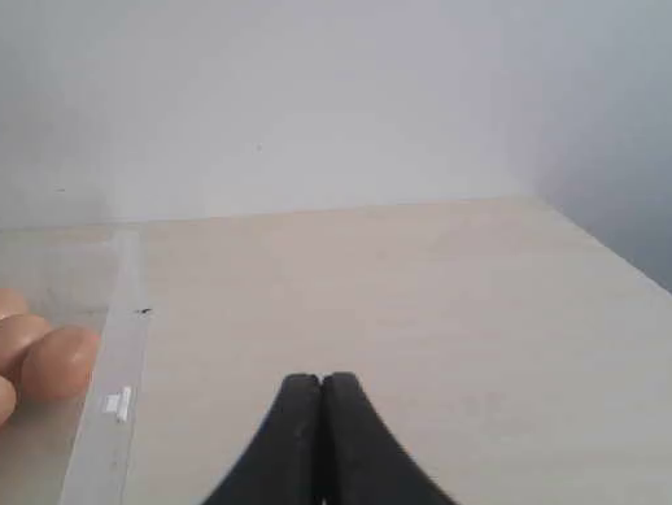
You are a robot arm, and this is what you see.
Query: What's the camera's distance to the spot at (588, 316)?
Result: 53.6 cm.
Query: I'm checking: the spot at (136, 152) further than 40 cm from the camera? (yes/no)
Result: Yes.
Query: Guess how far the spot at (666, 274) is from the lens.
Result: 87.7 cm.
